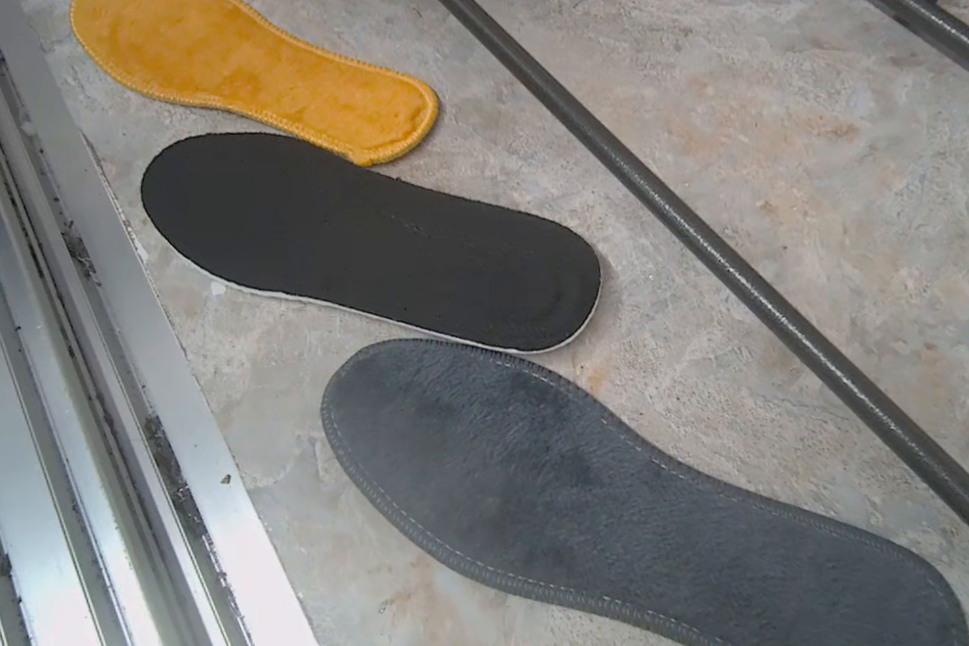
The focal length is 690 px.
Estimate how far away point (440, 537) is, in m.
0.267
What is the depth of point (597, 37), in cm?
39.1
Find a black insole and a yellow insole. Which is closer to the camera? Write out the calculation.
Black insole: pixel (263, 207), depth ≈ 33.6 cm
Yellow insole: pixel (181, 40), depth ≈ 39.5 cm
Depths: 33.6 < 39.5
Answer: black insole
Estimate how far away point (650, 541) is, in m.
0.263
